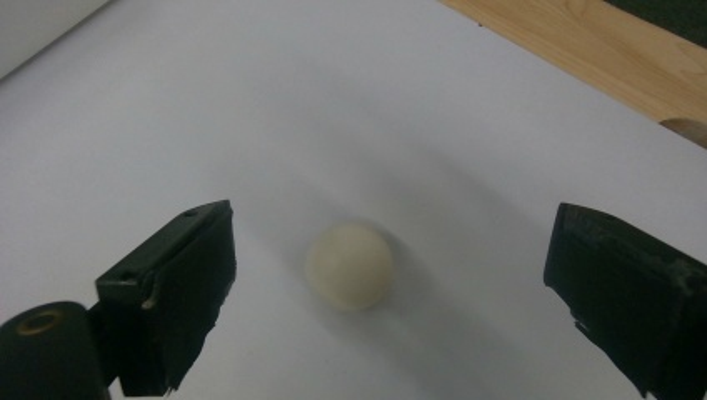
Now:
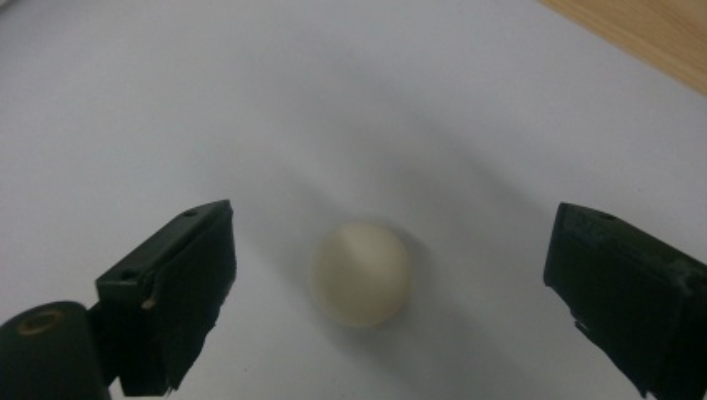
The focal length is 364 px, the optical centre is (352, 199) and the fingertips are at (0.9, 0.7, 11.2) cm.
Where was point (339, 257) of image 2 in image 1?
[334, 253]
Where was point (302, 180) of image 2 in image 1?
[301, 188]
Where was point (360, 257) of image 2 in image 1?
[353, 254]
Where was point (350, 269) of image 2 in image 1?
[343, 261]
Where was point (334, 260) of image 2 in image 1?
[329, 256]
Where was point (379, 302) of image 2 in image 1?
[367, 291]
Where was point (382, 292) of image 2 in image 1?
[370, 282]
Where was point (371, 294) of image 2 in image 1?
[360, 283]
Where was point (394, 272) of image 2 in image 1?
[381, 267]
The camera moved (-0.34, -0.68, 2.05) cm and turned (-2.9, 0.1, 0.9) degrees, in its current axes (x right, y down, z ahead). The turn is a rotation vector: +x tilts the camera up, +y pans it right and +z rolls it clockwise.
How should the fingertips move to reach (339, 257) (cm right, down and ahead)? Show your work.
Match in image 1: (334, 253)
Lens distortion: small
Corrected for the turn = (334, 253) rotated by (2.9, -0.1, -0.9) degrees = (334, 235)
Shift in y = 235 - 257 = -22 px
Pixels from centre = 235 - 199 = 36 px
Depth = (focal length * move down - pixels from centre * move ahead) / shift = (364 * (-0.68) - 36 * 2.05) / (-22) = (-247.52 - 73.8) / (-22) = -321.32 / (-22) = 14.6 cm
Right of the camera = (x - centre x) * depth / focal length = (339 - 352) * 14.6 / 364 = -0.5 cm
Down from the camera = (y - centre y) * depth / focal length = (257 - 199) * 14.6 / 364 = 2.3 cm
From the fingertips = (right, down, depth) - fingertips = (-0.5, 2.3, 14.6) - (0.9, 0.7, 11.2) = (-1.4, 1.6, 3.4) cm
Between the fingers? no
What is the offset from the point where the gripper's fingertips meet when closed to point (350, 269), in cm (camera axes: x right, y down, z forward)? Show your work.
Match in image 1: (343, 261)
Lens distortion: small
Corrected for the turn = (343, 261) rotated by (2.9, -0.1, -0.9) degrees = (343, 242)
Shift in y = 242 - 269 = -27 px
Pixels from centre = 242 - 199 = 43 px
Depth = (focal length * move down - pixels from centre * move ahead) / shift = (364 * (-0.68) - 43 * 2.05) / (-27) = (-247.52 - 88.15) / (-27) = -335.67 / (-27) = 12.4 cm
Right of the camera = (x - centre x) * depth / focal length = (350 - 352) * 12.4 / 364 = -0.1 cm
Down from the camera = (y - centre y) * depth / focal length = (269 - 199) * 12.4 / 364 = 2.4 cm
From the fingertips = (right, down, depth) - fingertips = (-0.1, 2.4, 12.4) - (0.9, 0.7, 11.2) = (-1.0, 1.7, 1.2) cm
Between the fingers? no
